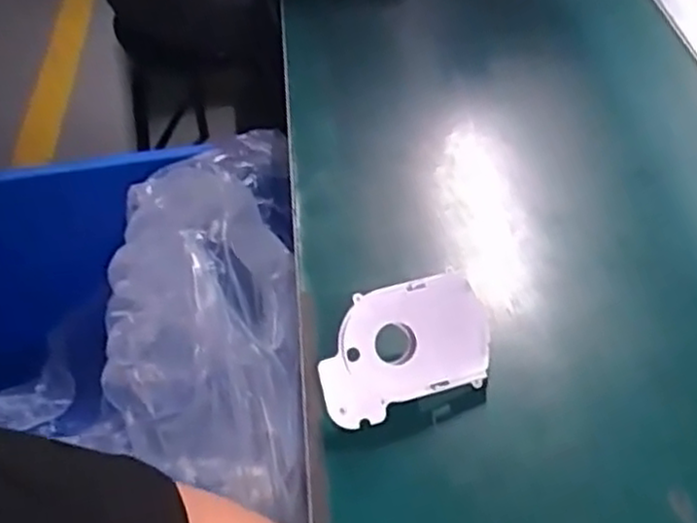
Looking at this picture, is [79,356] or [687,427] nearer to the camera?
[687,427]

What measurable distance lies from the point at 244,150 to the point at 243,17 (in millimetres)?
448

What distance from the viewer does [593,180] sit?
51.7cm

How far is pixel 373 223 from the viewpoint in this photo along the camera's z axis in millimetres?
534

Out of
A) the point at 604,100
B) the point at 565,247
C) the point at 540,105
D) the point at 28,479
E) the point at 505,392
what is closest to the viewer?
the point at 28,479

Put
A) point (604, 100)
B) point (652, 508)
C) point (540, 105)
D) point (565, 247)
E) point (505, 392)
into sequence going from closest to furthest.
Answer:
point (652, 508) < point (505, 392) < point (565, 247) < point (604, 100) < point (540, 105)

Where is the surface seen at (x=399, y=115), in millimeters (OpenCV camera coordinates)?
(60, -169, 855)

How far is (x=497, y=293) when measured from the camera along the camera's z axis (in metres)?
0.477

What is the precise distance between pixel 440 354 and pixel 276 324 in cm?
14.8

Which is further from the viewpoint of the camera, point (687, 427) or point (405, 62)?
point (405, 62)

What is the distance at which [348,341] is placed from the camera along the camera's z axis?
422 mm

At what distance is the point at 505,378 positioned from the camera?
428 millimetres

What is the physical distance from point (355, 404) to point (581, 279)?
0.175 metres

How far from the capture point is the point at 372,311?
1.390ft

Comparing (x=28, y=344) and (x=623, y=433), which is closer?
(x=623, y=433)

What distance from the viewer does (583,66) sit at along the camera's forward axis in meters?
0.742

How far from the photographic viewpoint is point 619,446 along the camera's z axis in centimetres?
39.6

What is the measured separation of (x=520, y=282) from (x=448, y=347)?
8.0 cm

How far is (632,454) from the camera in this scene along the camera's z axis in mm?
394

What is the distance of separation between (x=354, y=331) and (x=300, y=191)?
16.9cm

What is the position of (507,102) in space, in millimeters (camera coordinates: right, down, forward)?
(180, -179, 820)

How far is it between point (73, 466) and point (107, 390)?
1.037 feet

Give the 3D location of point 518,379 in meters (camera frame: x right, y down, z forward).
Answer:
(0.100, 0.069, 0.427)
